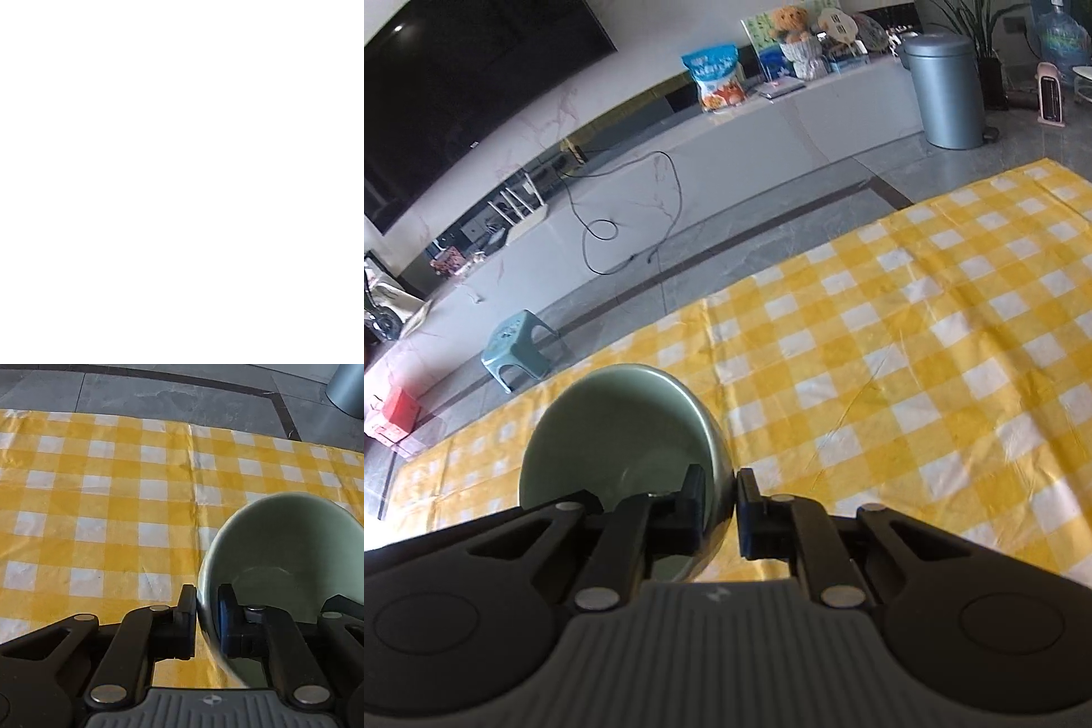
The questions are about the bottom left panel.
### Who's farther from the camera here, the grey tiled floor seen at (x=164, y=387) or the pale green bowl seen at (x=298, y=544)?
The grey tiled floor

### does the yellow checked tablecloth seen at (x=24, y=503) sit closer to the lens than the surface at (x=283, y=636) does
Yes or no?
No

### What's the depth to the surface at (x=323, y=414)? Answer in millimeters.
1266 millimeters

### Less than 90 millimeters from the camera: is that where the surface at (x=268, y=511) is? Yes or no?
No

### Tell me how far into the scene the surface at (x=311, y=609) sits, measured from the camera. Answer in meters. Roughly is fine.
0.18 meters

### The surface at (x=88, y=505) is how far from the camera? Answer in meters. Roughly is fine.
0.34 meters

